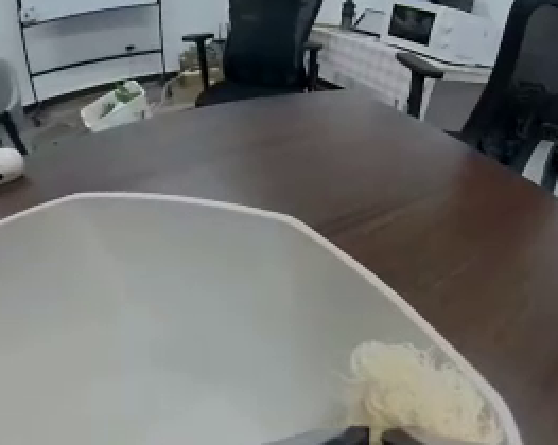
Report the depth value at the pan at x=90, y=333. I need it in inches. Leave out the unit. 7.1
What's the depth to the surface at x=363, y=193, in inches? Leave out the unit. 13.8
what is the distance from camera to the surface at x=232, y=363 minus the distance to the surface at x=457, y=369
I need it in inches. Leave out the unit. 2.7
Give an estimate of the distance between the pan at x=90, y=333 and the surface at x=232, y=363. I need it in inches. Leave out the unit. 3.5
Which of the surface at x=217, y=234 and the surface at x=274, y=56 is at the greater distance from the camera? surface at x=274, y=56
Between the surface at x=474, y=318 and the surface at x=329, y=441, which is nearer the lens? surface at x=329, y=441
